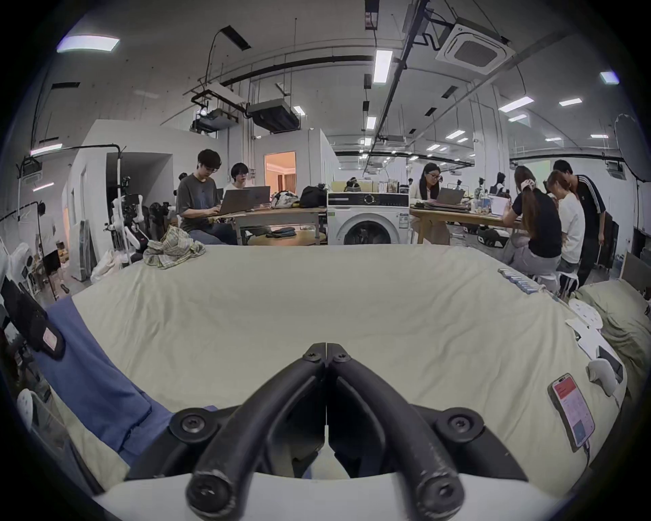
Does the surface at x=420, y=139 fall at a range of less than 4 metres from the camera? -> no
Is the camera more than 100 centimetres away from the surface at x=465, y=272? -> no
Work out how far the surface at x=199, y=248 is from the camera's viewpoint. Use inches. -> 34.4 inches
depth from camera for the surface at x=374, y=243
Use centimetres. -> 138.7 centimetres
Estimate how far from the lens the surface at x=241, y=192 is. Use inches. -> 56.6 inches
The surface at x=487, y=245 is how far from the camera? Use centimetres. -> 293.0 centimetres
